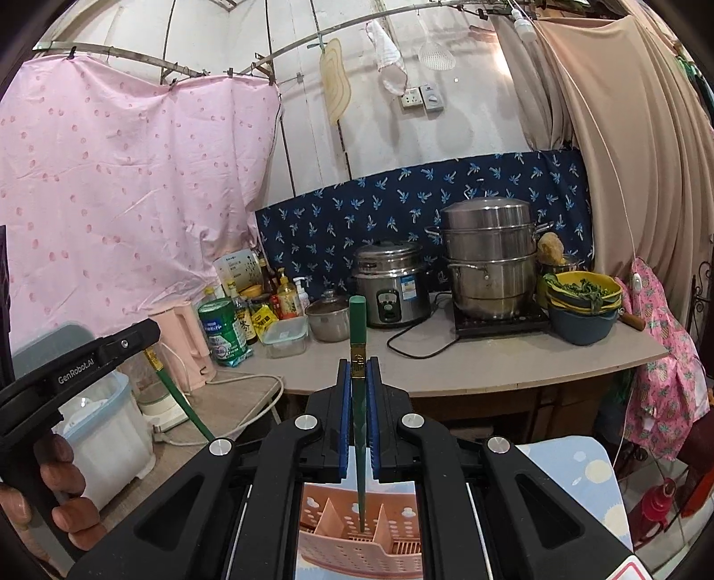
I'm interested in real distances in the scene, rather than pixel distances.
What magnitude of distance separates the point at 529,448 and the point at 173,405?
768 millimetres

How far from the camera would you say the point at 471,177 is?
0.90 m

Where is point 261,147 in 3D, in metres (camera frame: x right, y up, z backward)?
(-0.446, 0.697, -1.073)

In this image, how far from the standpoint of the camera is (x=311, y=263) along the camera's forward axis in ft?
4.06

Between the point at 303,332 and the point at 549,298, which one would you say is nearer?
the point at 549,298

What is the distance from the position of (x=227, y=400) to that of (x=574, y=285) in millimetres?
944

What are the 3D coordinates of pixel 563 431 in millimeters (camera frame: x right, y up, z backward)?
(649, -419, -622)

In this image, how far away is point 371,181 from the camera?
1008mm

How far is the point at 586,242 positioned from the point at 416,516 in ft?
3.34

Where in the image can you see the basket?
(357, 549)

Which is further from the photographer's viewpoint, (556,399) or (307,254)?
(307,254)

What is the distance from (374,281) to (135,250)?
74.9cm

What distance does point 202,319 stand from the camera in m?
0.76

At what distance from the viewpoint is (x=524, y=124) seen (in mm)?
837

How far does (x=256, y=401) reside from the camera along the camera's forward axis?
577 mm

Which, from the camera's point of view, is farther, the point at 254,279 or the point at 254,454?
the point at 254,279

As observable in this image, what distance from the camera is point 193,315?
61.5cm

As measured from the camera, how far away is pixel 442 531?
0.131ft
